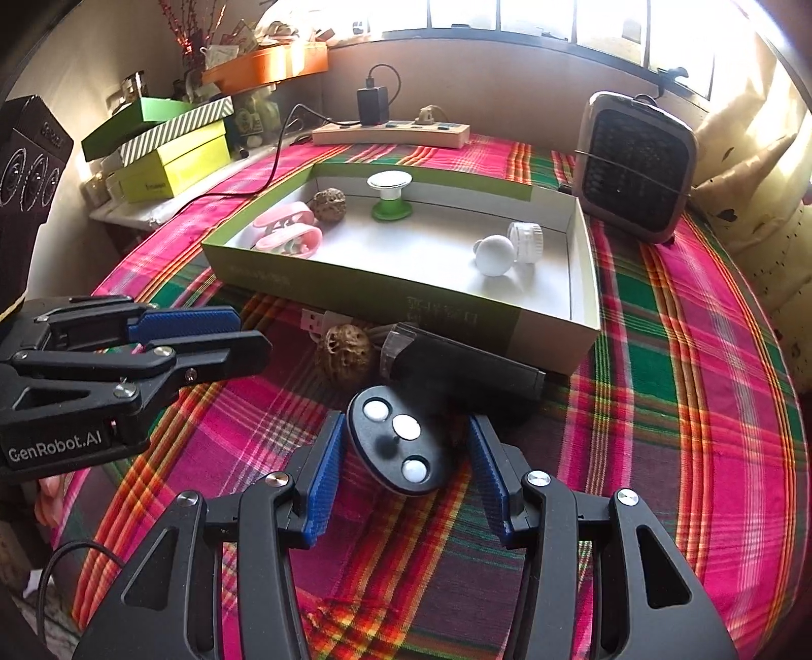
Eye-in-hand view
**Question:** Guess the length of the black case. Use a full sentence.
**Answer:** Physically, the black case is about 6 cm in length.

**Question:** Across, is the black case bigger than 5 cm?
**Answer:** no

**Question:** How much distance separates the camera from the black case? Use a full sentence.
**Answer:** From the lens, the black case is about 12 cm away.

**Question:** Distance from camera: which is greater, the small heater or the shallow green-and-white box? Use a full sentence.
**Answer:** Ranking the small heater and the shallow green-and-white box by depth, the farther comes out as the small heater.

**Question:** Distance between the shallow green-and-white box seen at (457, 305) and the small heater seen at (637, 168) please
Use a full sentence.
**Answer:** Taking depth into account, the shallow green-and-white box and the small heater are 23 cm apart.

